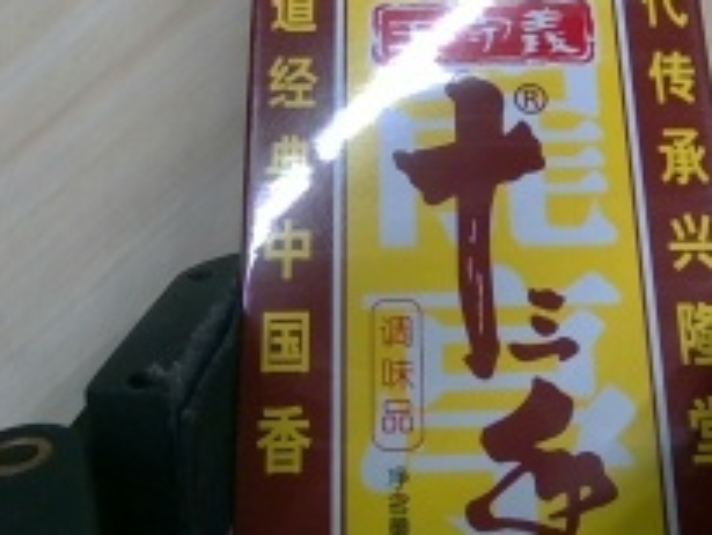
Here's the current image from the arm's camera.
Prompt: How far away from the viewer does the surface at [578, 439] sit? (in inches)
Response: 3.1 inches

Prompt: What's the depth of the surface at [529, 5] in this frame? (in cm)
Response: 9.1 centimeters

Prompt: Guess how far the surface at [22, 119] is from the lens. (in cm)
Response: 13.7 centimeters

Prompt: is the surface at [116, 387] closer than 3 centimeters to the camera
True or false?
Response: False

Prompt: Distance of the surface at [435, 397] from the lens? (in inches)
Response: 3.2 inches

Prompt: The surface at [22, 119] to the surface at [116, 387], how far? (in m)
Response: 0.087 meters

